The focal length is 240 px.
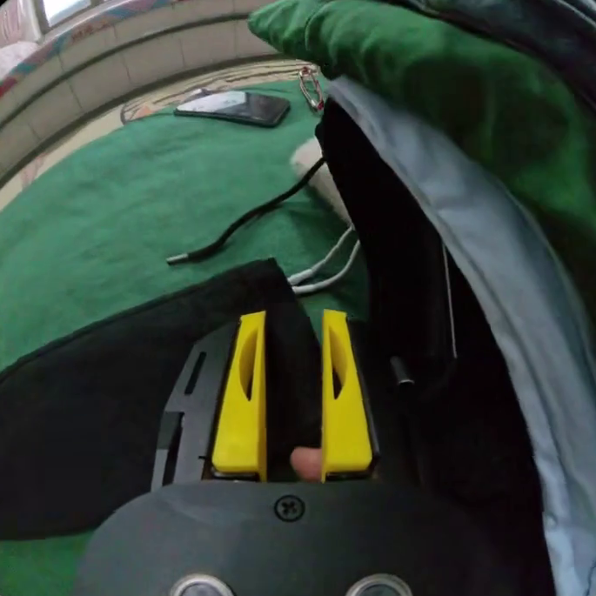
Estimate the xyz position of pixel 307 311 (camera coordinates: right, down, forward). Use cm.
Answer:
(0.8, 1.1, 20.3)

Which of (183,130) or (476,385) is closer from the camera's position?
(476,385)

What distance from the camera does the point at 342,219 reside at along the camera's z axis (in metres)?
0.244

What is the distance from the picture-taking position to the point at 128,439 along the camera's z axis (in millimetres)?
141

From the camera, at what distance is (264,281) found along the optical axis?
7.81 inches

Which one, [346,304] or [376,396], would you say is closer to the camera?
[376,396]

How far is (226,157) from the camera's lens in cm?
28.5

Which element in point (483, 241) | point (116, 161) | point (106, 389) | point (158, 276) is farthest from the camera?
point (116, 161)

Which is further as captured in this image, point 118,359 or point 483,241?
point 118,359

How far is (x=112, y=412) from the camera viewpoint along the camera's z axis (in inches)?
5.80

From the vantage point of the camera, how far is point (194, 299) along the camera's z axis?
194mm

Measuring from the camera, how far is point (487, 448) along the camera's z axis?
0.244ft

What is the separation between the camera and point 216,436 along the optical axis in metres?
0.062

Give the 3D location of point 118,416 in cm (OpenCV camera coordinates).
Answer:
(-14.2, 8.9, 14.7)

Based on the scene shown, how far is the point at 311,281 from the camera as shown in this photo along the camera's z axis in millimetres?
214

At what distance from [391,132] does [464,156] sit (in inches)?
1.31

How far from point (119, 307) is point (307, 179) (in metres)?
0.217

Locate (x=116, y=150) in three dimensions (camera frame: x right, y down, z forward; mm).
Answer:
(-291, -247, 294)

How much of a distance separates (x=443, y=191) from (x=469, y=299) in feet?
0.147

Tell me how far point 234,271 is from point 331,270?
86mm

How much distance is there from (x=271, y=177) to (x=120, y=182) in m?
0.208

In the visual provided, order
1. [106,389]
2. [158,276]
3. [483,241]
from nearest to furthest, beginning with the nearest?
[483,241] < [106,389] < [158,276]

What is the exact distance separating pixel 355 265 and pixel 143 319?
19.3cm
